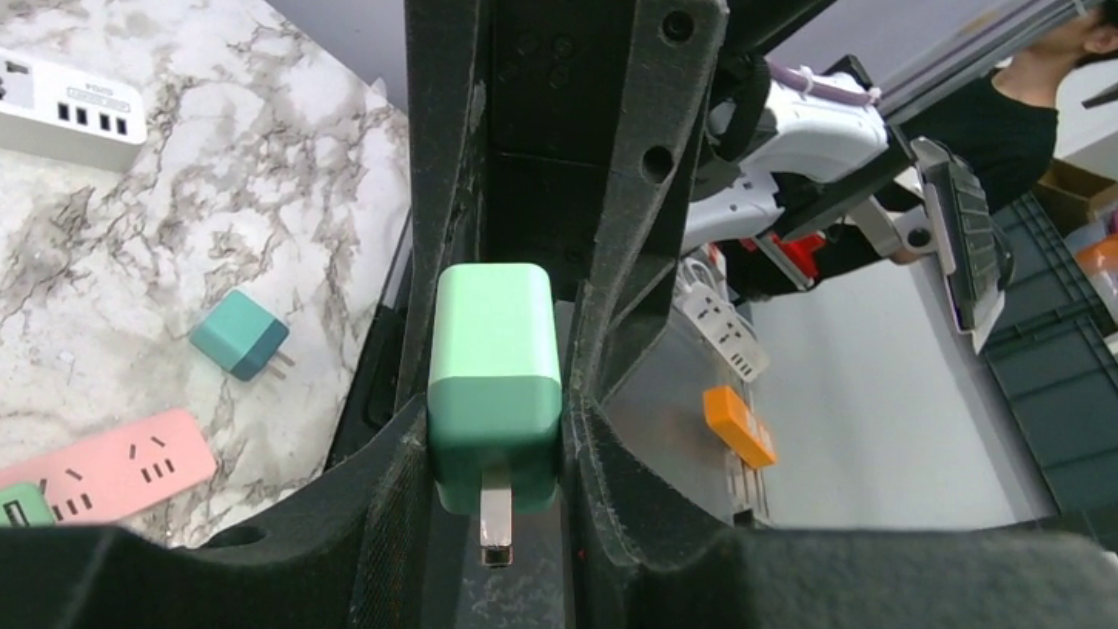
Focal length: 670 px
* **breadth of the plug at (493, 356):** 1.0 inches.
* **the plug at (493, 356) range from camera:** 5.2 inches.
* **the plug at (493, 356) max extent:** 2.5 inches.
